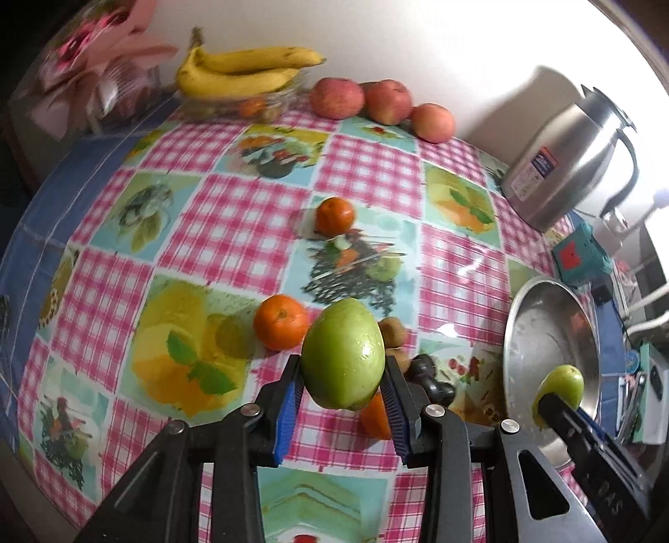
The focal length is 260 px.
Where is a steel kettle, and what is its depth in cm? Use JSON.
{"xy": [537, 187], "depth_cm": 27.1}
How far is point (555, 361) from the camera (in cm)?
23.7
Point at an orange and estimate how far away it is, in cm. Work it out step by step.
Position in the image: (279, 321)
Edges: (261, 342), (300, 304)
Size in the image = √((300 − 261)² + (342 − 304)²) = 54 px
Actual size ≈ 3.8 cm
Depth = focal length × actual size ÷ size in the image = 260 × 3.8 ÷ 54 = 18.3 cm
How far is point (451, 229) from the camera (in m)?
0.273
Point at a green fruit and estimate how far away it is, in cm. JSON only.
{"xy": [342, 347], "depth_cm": 9.5}
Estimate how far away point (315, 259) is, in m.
0.228
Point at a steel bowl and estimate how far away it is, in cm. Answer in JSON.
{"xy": [549, 332], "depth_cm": 25.0}
